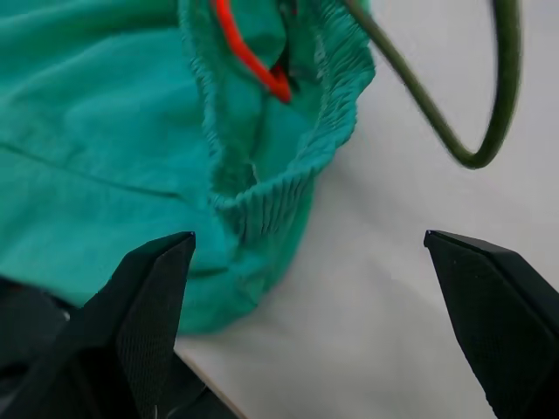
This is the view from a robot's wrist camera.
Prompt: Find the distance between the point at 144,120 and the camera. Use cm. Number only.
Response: 15.3

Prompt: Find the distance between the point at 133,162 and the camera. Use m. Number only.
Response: 0.146

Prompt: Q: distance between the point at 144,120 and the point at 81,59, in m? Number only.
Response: 0.046

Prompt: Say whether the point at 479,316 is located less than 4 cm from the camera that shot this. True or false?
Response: false

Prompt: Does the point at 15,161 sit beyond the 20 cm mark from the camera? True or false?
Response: false

